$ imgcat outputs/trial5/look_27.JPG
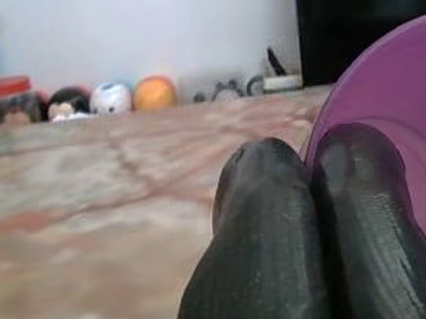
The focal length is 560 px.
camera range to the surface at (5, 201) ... 22.6 inches
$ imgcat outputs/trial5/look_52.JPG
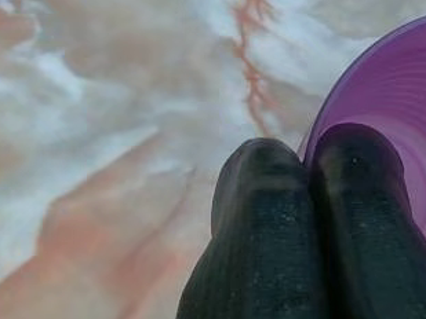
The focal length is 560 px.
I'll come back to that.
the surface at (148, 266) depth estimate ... 8.0 inches
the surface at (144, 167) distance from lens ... 8.9 inches
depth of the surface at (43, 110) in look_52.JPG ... 9.3 inches
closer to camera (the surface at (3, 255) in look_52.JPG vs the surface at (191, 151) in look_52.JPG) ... The surface at (3, 255) in look_52.JPG
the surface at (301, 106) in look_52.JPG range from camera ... 10.2 inches
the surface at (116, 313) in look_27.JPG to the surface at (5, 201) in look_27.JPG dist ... 10.4 inches
